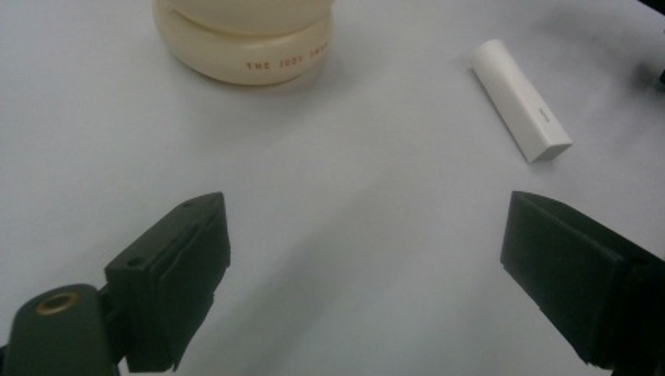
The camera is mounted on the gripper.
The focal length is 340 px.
I need to know which of the holder at pixel (243, 39) and the stick at pixel (521, 99) is farther from the camera.
Answer:
The stick.
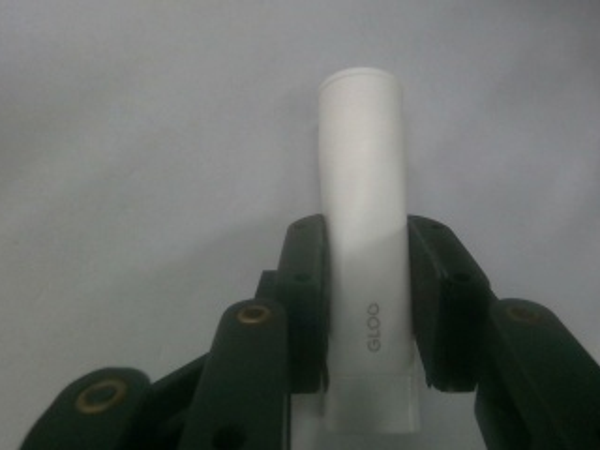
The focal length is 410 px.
I need to know which of pixel (32, 400) and pixel (366, 36) is farther from the camera.
Answer:
Pixel (366, 36).
